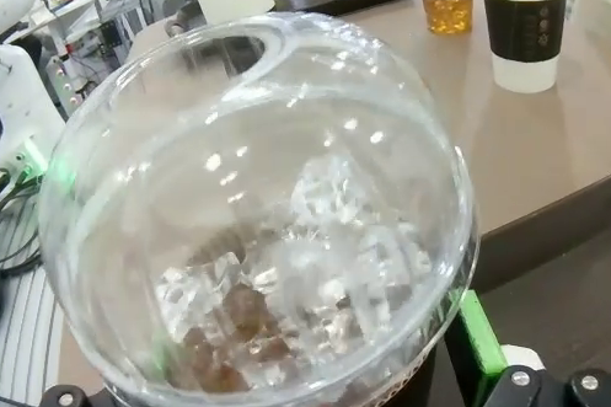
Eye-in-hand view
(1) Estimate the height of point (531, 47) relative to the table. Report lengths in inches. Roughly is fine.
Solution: 2 inches
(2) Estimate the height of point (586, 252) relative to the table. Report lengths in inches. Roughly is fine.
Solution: 0 inches
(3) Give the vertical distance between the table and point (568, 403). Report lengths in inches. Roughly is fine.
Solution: 4 inches
